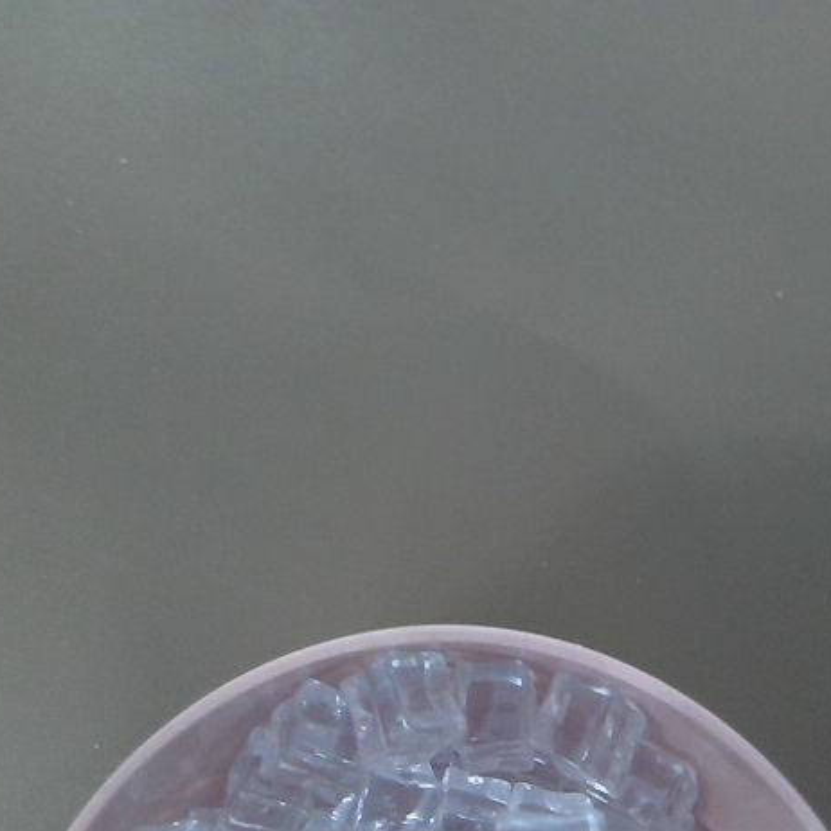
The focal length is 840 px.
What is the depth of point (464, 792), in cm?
22.1
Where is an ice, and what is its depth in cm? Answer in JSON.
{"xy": [403, 700], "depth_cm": 21.4}
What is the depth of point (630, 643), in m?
0.28
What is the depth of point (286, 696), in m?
0.21
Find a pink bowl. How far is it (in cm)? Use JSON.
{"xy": [750, 808], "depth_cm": 21.9}
